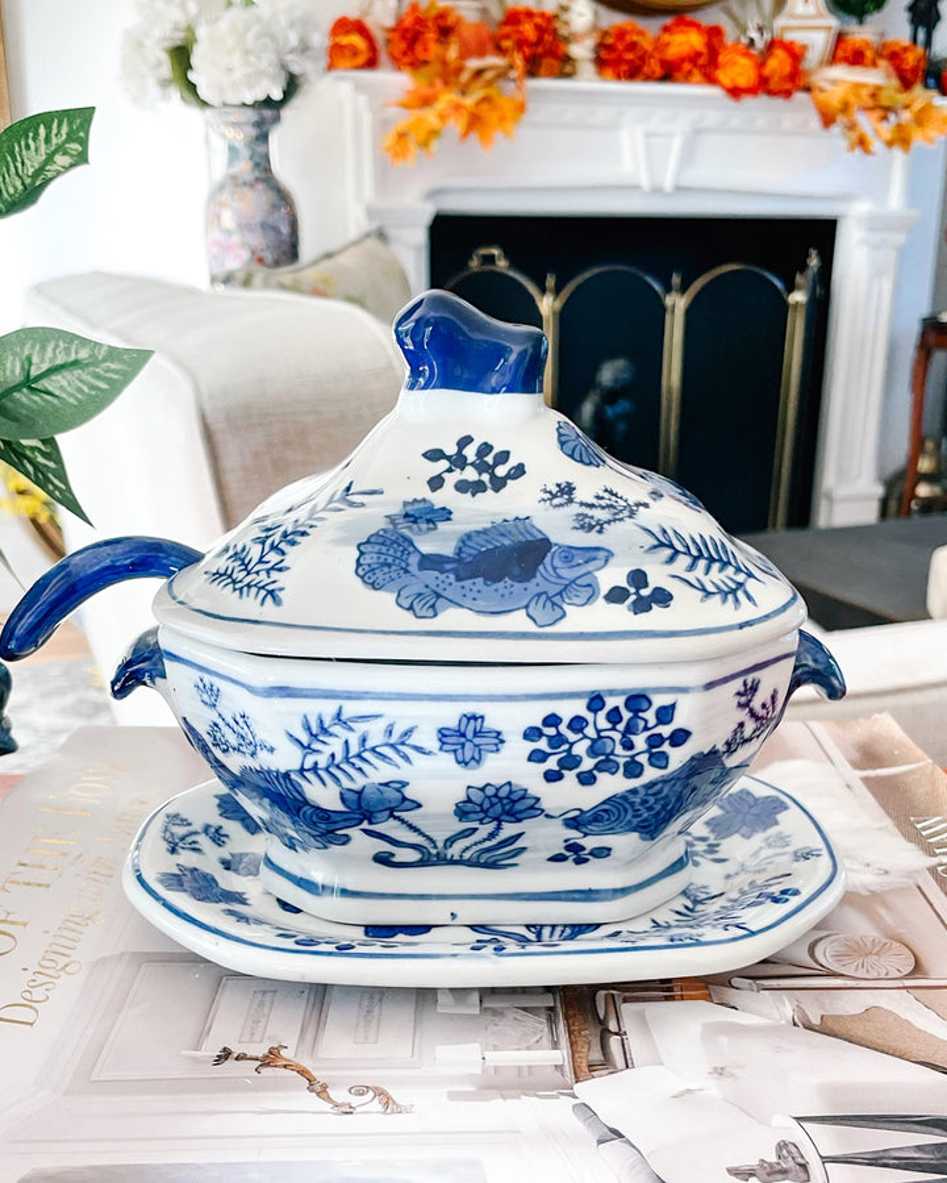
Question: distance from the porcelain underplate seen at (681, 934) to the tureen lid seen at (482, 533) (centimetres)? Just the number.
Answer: 13.7

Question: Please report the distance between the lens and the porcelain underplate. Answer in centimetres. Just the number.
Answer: 56.3

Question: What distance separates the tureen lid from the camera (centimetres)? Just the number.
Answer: 55.9

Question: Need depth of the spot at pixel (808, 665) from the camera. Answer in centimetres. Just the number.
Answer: 58.3

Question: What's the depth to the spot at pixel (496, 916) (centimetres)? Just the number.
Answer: 57.4

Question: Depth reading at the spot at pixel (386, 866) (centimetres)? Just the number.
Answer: 57.0

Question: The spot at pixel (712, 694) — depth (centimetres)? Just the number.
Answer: 55.1

